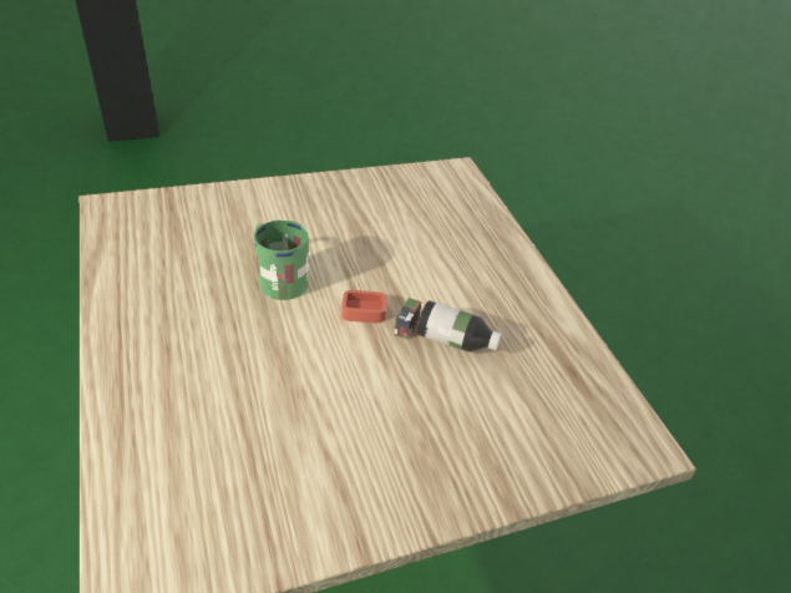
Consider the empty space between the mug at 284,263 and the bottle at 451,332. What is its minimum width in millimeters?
225 mm
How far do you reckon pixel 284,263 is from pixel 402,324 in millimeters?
226 mm
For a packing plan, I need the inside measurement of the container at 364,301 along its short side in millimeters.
40 mm
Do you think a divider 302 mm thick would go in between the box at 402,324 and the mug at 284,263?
No
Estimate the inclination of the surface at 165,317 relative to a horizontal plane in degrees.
0°
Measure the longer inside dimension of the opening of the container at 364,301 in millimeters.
62 mm
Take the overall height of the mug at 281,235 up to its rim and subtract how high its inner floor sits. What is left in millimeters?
105 mm
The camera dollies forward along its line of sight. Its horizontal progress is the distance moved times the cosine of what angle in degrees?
42°
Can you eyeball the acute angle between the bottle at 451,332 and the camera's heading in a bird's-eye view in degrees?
70°
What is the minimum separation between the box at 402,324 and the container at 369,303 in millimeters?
30 mm
